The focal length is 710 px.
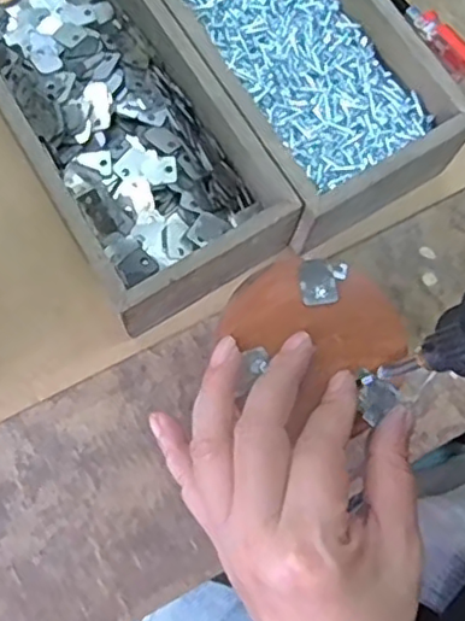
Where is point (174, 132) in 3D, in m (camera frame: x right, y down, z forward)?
(-0.032, -0.097, 0.379)

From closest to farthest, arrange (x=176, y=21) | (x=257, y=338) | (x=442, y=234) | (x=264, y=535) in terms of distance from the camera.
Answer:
(x=264, y=535) < (x=257, y=338) < (x=176, y=21) < (x=442, y=234)

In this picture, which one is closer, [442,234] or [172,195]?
[172,195]

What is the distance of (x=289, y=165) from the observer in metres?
0.34

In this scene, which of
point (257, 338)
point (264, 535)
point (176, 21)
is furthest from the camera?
point (176, 21)

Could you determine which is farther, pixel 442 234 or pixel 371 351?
pixel 442 234

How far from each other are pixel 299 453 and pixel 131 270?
0.468 ft

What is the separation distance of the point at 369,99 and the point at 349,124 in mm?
17

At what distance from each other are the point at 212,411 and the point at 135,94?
20.0 centimetres

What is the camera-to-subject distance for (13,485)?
368 millimetres

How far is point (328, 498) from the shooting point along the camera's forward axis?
9.64 inches

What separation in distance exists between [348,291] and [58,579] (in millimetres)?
206

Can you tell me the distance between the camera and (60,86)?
0.39 m

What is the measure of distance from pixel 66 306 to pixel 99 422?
0.07 metres

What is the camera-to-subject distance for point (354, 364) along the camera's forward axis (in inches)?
11.52

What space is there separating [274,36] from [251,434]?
0.23 m

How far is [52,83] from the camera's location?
0.39 metres

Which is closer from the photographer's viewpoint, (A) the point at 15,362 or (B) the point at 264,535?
(B) the point at 264,535

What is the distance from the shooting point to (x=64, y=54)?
396 millimetres

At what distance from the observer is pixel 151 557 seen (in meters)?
0.36

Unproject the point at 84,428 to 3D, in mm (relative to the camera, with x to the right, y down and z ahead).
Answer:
(-79, 63, 378)

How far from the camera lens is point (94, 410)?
381 mm

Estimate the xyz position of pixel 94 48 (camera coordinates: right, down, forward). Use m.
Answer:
(-0.079, -0.150, 0.397)
